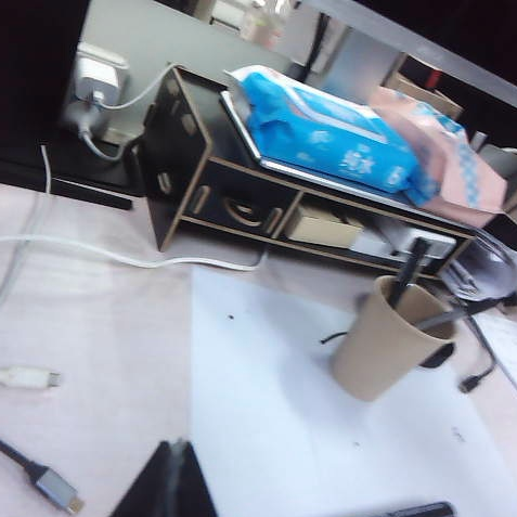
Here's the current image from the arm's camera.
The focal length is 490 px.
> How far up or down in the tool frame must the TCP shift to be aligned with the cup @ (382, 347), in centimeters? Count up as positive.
-17.3
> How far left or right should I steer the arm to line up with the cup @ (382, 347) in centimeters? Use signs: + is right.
13.2
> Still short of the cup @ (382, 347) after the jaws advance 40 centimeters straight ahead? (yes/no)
No.
